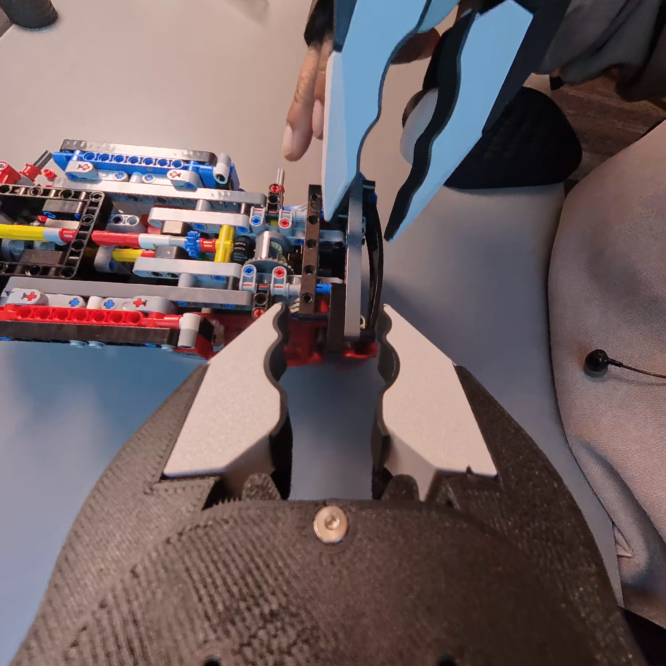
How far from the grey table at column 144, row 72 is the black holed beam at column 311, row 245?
about 30.0 cm
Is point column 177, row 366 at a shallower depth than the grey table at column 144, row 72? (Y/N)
Y
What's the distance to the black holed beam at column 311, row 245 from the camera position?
about 15.6 cm
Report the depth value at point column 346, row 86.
about 11.3 cm
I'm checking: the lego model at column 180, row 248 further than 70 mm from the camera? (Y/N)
Y
